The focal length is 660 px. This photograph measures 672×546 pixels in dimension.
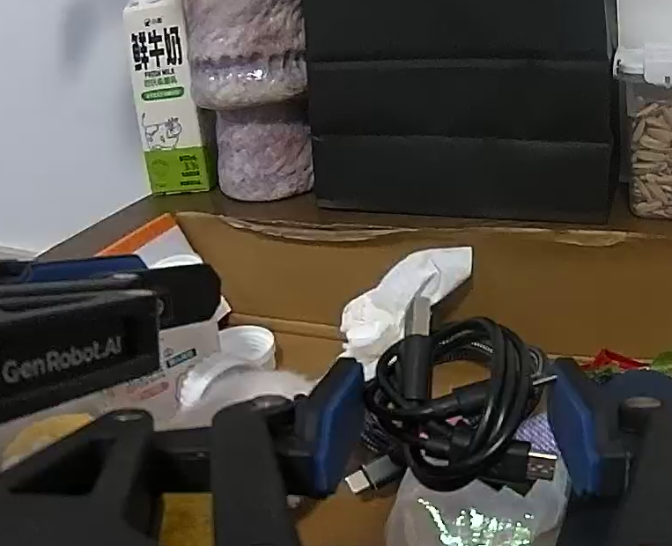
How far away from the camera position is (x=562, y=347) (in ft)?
1.01

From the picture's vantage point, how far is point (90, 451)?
0.09 meters

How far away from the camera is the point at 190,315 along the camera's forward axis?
0.495 feet

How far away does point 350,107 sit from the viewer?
21.07 inches

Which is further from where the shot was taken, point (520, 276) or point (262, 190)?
point (262, 190)

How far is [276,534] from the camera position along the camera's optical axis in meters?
0.07

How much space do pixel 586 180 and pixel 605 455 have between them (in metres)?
0.41

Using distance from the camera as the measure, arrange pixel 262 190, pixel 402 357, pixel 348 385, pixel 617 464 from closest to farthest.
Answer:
pixel 617 464
pixel 348 385
pixel 402 357
pixel 262 190

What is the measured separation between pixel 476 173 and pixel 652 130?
14.1 centimetres

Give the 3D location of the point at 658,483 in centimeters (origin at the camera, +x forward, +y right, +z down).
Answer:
(6.9, 3.7, 2.6)

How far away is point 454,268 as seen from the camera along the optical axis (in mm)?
311

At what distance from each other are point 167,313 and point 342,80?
0.42 meters

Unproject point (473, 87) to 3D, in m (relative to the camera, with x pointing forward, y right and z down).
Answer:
(0.479, 0.103, -0.142)

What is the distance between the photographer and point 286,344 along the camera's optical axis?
36.7 cm

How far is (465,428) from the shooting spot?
5.16 inches

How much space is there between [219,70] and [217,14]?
5.0 cm

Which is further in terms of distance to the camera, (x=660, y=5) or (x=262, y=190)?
(x=262, y=190)

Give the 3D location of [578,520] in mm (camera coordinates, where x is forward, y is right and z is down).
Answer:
(162, 64, 69)

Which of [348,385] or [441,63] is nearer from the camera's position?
[348,385]

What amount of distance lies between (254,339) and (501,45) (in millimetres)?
286

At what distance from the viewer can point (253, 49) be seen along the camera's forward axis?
1.797 ft

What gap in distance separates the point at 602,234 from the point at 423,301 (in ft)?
0.30

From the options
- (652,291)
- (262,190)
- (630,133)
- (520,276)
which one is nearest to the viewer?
(652,291)
